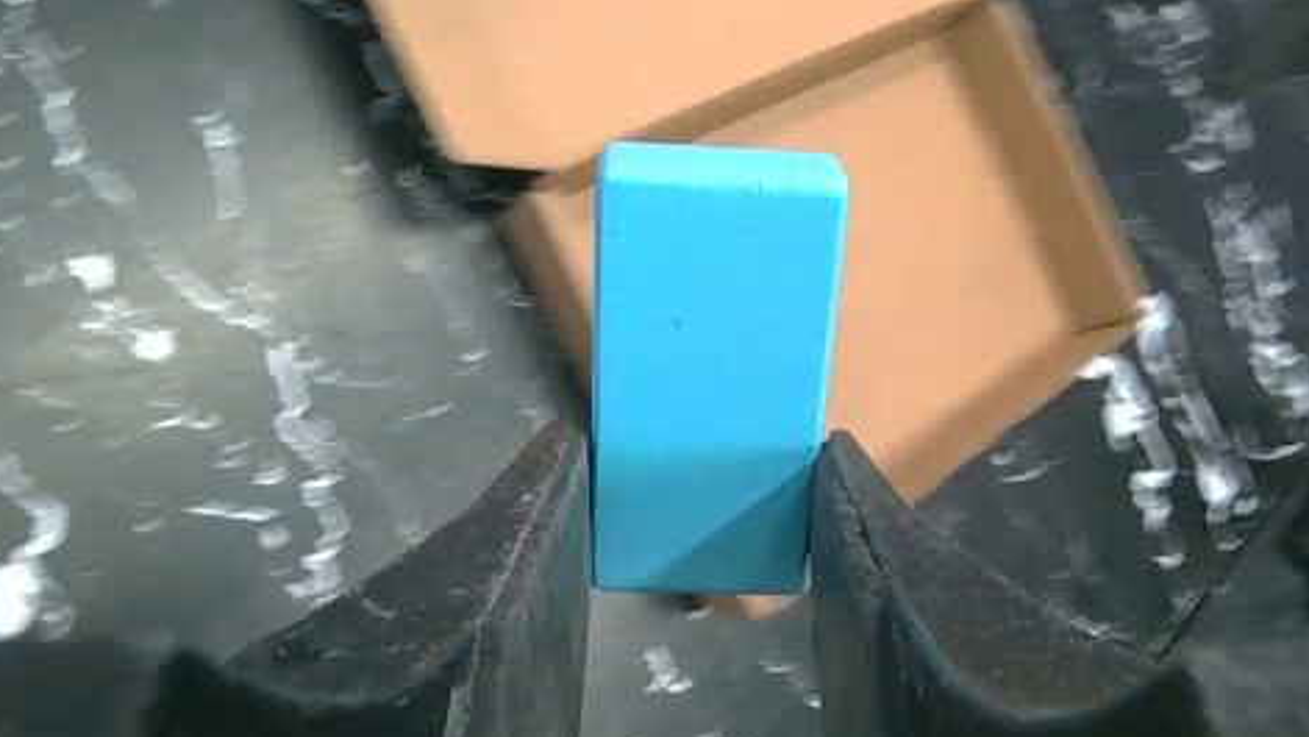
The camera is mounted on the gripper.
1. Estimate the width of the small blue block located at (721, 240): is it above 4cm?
No.
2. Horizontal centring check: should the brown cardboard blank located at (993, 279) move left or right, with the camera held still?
Left.
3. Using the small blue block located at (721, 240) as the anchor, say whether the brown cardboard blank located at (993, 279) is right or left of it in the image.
Right.
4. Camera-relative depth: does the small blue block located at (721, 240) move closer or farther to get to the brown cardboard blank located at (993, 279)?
Farther.
